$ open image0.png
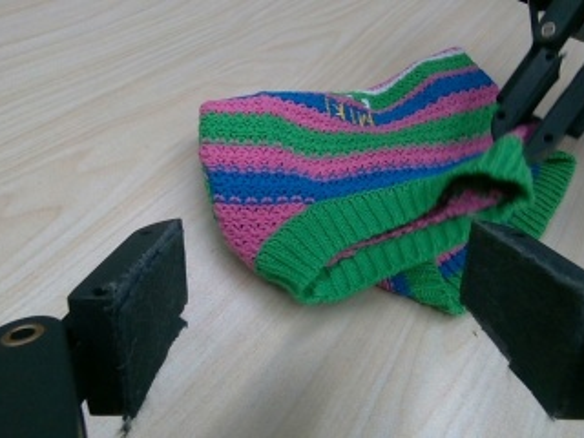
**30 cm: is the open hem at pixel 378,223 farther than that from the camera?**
no

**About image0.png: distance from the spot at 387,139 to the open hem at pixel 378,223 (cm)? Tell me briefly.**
Around 6.0 cm.

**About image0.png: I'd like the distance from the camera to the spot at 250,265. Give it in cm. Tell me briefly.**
Roughly 15.8 cm.

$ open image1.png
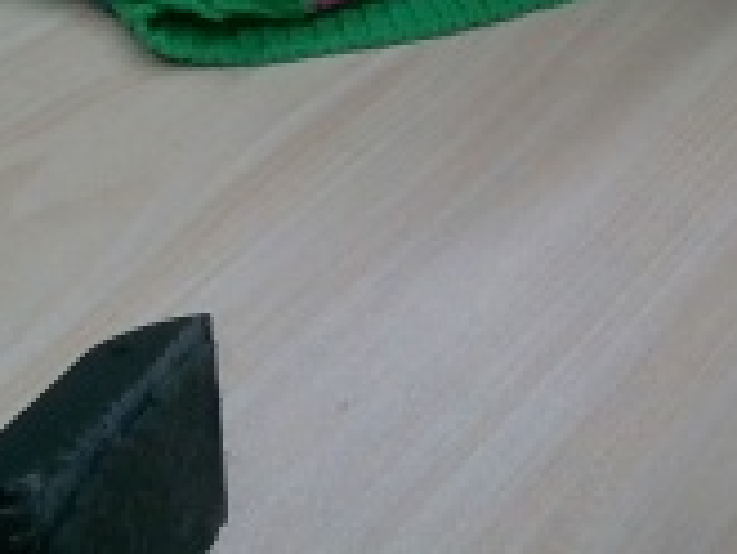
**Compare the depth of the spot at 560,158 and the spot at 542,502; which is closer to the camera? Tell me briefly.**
That's the spot at 542,502.

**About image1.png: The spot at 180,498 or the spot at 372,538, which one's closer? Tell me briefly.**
The spot at 180,498.

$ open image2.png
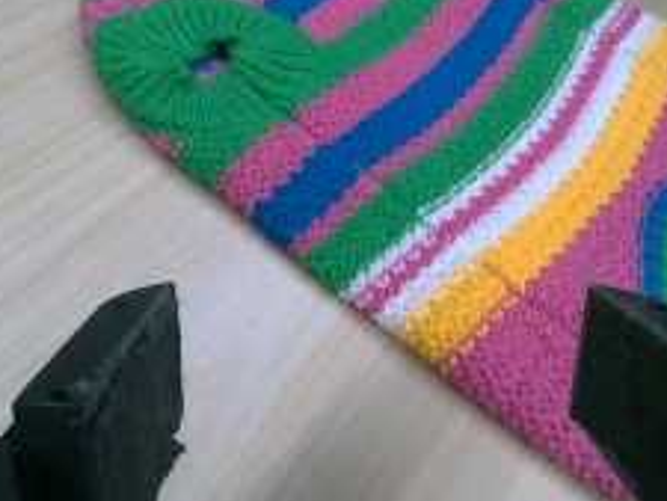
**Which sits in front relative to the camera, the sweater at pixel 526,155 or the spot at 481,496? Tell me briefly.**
That's the spot at 481,496.

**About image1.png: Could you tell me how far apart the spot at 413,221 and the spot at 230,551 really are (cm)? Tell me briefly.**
I get 7.5 cm.

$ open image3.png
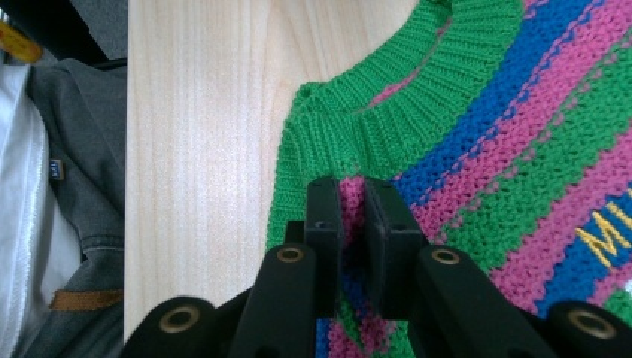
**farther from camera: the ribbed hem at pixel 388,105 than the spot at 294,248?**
yes

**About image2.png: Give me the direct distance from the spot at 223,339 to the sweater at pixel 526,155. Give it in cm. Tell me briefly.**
I get 10.2 cm.

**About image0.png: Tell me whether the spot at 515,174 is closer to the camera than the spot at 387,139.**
yes

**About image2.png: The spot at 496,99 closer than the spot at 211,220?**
no

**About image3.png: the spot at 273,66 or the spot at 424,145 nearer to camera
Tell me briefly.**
The spot at 424,145, by the look of it.

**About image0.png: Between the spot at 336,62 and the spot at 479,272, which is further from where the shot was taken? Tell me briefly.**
My answer is the spot at 336,62.

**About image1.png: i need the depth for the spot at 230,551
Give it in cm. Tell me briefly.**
The camera is 15.4 cm from the spot at 230,551.

